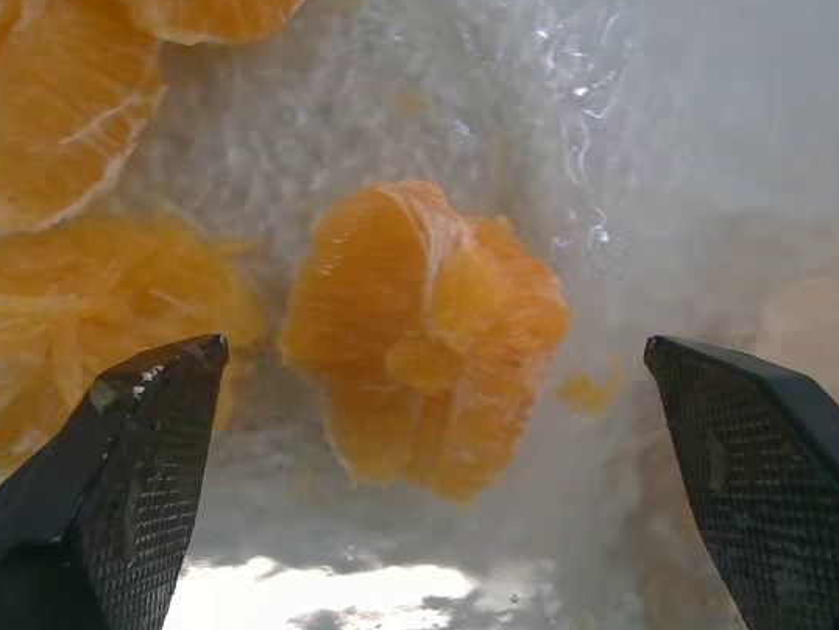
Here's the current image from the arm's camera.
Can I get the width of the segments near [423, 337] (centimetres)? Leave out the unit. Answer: 4.4
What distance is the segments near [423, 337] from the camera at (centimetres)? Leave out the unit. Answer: 9.7
